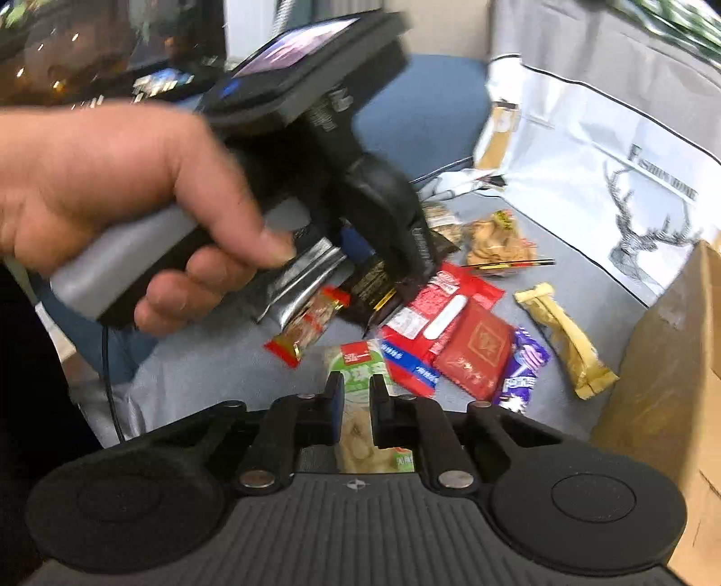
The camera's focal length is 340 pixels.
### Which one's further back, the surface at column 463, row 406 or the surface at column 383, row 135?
surface at column 383, row 135

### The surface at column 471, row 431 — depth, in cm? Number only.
8.3

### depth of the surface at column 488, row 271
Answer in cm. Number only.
29.8

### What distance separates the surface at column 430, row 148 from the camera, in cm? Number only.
35.2

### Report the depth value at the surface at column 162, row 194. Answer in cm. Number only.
10.3

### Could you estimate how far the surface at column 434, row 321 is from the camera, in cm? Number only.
26.3

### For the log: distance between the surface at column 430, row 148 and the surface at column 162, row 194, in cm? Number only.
32.3

